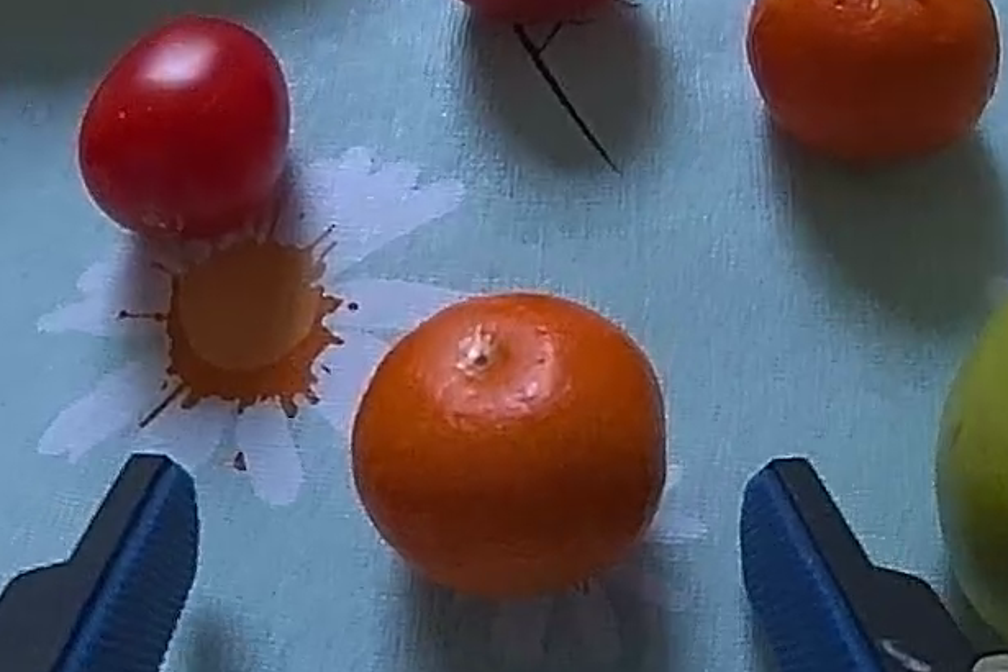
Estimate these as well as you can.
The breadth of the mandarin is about 35 mm.
